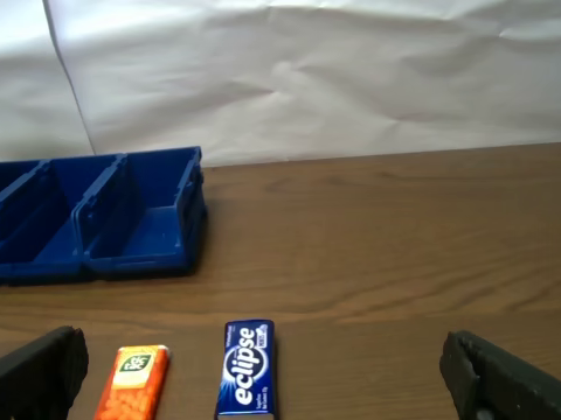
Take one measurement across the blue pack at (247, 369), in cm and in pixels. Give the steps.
True span ≈ 3.6 cm
Opposite edges: (222, 369), (274, 369)
Span in pixels = 274 - 222 = 52 px
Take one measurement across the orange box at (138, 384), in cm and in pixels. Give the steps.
True span ≈ 3.8 cm
Opposite edges: (110, 377), (161, 391)
Span in pixels = √((161 - 110)² + (391 - 377)²) = 53 px
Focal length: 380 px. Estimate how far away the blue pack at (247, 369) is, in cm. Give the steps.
Distance from the camera = focal length · true span / span in pixels = 380 · 3.6 / 52 = 26.3 cm
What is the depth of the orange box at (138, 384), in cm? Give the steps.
Distance from the camera = focal length · true span / span in pixels = 380 · 3.8 / 53 = 27.2 cm
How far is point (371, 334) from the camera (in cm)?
30.8
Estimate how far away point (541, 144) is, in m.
0.610
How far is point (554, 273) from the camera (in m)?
0.352
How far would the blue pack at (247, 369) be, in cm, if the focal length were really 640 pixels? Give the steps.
Distance from the camera = focal length · true span / span in pixels = 640 · 3.6 / 52 = 44.3 cm
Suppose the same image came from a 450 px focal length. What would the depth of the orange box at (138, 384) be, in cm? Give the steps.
Distance from the camera = focal length · true span / span in pixels = 450 · 3.8 / 53 = 32.3 cm
